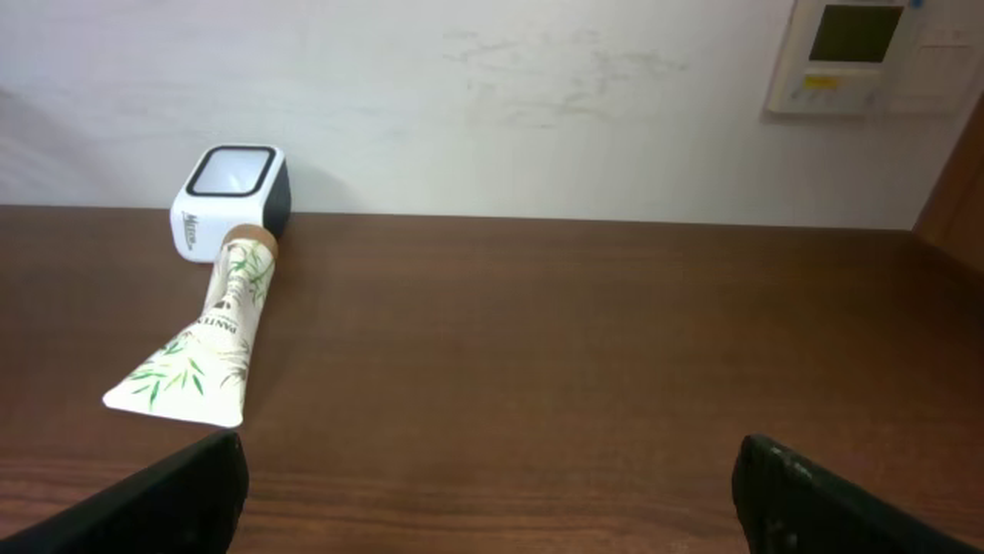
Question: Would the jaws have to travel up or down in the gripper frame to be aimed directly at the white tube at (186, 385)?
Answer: down

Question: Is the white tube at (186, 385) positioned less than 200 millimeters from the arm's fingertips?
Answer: no

